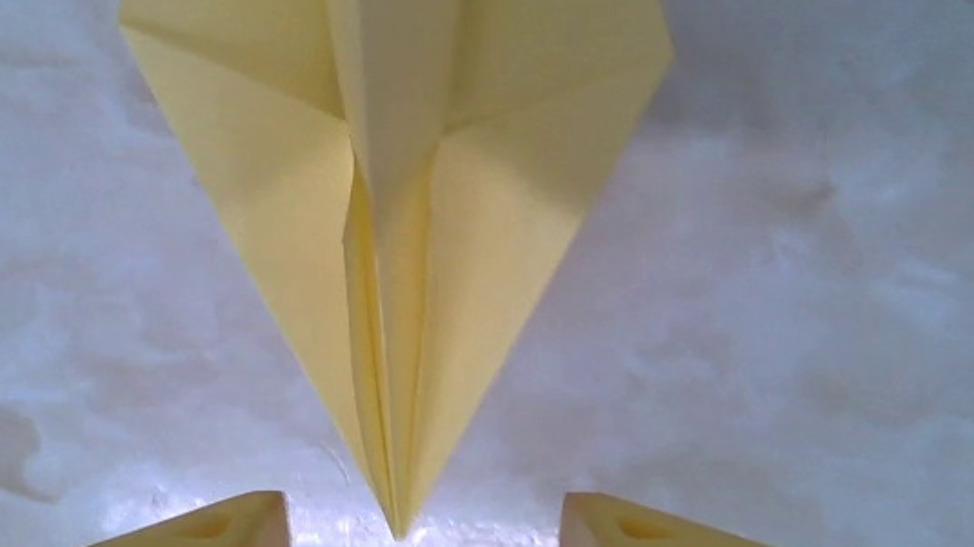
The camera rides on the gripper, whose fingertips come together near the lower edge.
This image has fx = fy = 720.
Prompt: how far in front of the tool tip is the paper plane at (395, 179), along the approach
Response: Looks like 5.9 centimeters.

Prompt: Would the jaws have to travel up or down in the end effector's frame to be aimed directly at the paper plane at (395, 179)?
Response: It's up in the gripper's frame.

